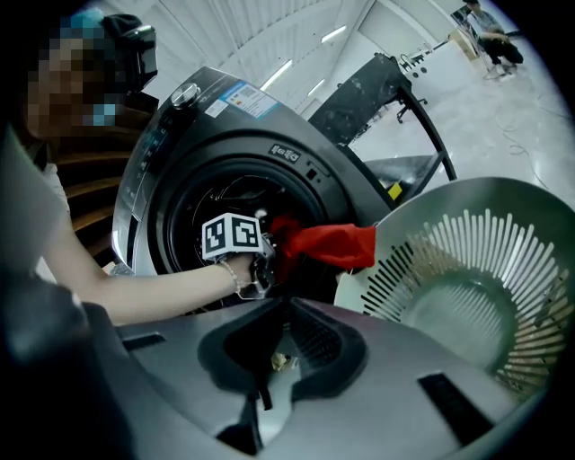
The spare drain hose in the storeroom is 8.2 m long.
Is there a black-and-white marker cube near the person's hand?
Yes, a cube with black-and-white markers is at the hand.
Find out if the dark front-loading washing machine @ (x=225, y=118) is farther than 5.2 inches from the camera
yep
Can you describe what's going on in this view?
A person wearing headgear, with their face pixelated, is reaching toward the open door of a dark front-loading washing machine, where a piece of red cloth is at the opening. A pale slotted basket sits on the right. The room behind has a shiny floor and ceiling lights, and another person is seated in the far background.
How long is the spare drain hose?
8.2 m
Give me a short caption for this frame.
Handling red cloth at a washing machine
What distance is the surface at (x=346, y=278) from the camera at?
8.9 inches
